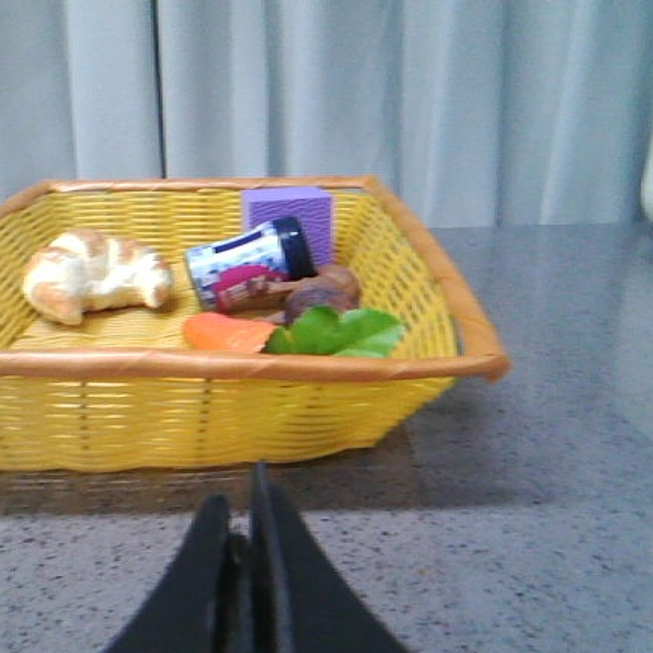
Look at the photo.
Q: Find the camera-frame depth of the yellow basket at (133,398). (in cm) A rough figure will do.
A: Approximately 27 centimetres
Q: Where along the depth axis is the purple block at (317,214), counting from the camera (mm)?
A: Approximately 517 millimetres
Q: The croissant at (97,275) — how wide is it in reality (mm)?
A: Approximately 54 millimetres
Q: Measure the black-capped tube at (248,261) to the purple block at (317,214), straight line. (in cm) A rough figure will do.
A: Approximately 8 centimetres
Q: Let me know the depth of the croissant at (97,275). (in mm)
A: Approximately 493 millimetres
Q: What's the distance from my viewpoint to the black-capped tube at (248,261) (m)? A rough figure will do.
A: Approximately 0.47 metres
